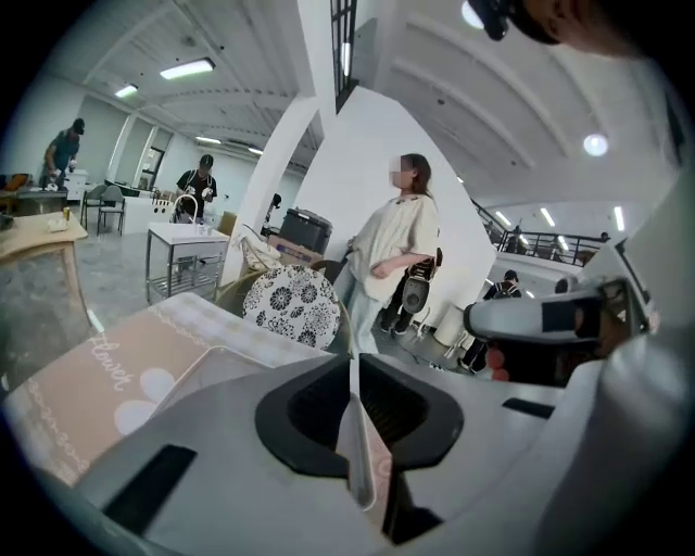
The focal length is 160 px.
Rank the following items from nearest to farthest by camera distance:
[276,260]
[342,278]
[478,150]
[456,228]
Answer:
[342,278], [276,260], [456,228], [478,150]

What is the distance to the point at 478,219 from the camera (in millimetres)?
2570

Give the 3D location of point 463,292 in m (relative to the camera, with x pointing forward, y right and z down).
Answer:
(2.805, 2.180, 0.322)

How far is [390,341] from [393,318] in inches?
12.87

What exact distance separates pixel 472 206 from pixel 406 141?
5.491 ft

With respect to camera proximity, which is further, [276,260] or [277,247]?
[277,247]

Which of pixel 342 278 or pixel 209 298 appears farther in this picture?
pixel 209 298

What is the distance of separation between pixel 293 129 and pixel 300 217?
0.982m

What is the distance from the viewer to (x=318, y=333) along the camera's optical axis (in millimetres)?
644

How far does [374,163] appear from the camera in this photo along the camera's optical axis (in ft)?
7.362

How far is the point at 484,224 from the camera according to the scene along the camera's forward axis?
14.257 ft

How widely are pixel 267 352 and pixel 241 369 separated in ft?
0.287

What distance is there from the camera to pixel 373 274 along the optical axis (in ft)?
2.788

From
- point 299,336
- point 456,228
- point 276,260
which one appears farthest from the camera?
point 456,228

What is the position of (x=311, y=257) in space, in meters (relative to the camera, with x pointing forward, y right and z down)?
(1.638, -0.398, -0.185)

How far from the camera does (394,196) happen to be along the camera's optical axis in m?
2.366

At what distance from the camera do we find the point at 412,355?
1.887 m

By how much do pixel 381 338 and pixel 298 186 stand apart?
4.871 meters

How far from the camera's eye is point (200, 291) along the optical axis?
1.385 metres

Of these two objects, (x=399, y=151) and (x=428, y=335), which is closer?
(x=399, y=151)

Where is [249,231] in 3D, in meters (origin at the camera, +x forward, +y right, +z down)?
(1.110, -0.766, -0.336)

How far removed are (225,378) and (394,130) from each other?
3.360 metres

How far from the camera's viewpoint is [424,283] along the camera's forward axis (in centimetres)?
194.0
